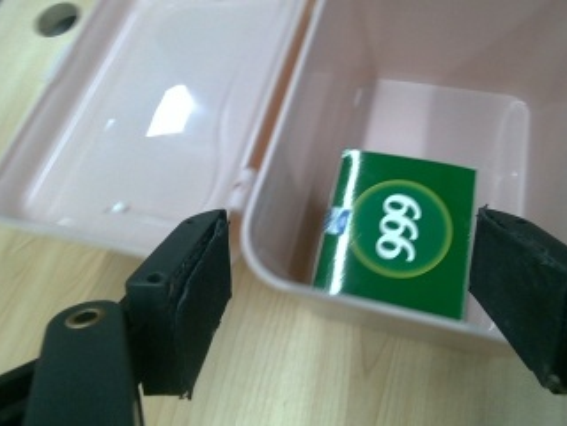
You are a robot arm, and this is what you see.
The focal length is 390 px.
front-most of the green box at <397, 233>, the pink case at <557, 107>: green box
